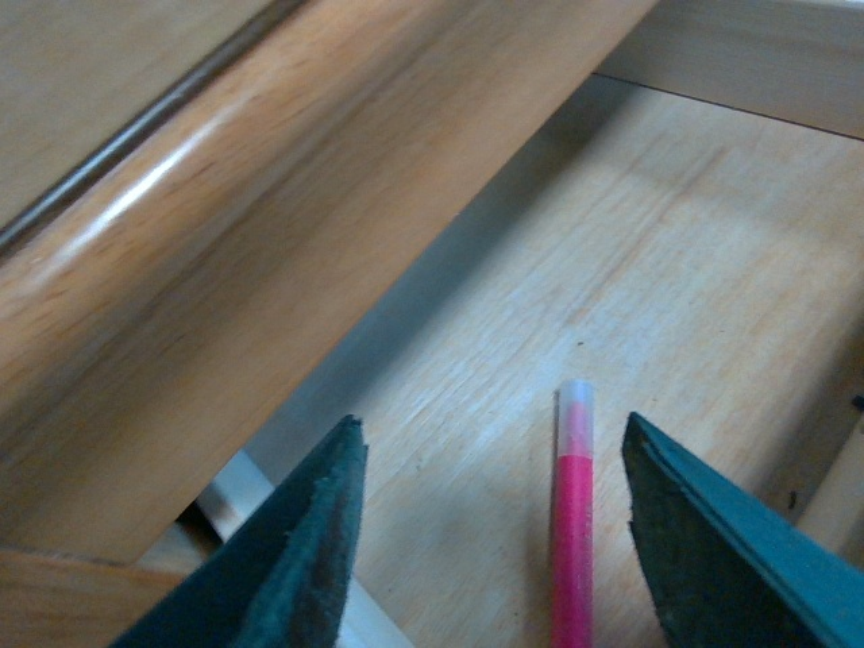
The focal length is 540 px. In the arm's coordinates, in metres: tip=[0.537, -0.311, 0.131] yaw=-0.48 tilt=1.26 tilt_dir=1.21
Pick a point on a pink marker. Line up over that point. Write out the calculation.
Pink marker: pixel (574, 542)
Going straight down, the gripper lands at: (582, 625)
Offset right in the image: about 0.002 m
Offset up in the image: about 0.030 m
Image right, in the arm's axes = (cos(yaw), sin(yaw)) = (cos(-0.48), sin(-0.48)) = (0.887, -0.462)
Image up, in the arm's axes = (-sin(yaw), cos(yaw)) = (0.462, 0.887)
Move = offset right * image right + offset up * image up = 0.002 * (0.887, -0.462) + 0.030 * (0.462, 0.887) = (0.016, 0.026) m
Goal = tip + move = (0.537, -0.311) + (0.016, 0.026) = (0.553, -0.285) m
Length of the move = sqrt(0.016^2 + 0.026^2) = 0.031 m
Already lined up (within 0.02 m)? 0.031 >= 0.02, so no
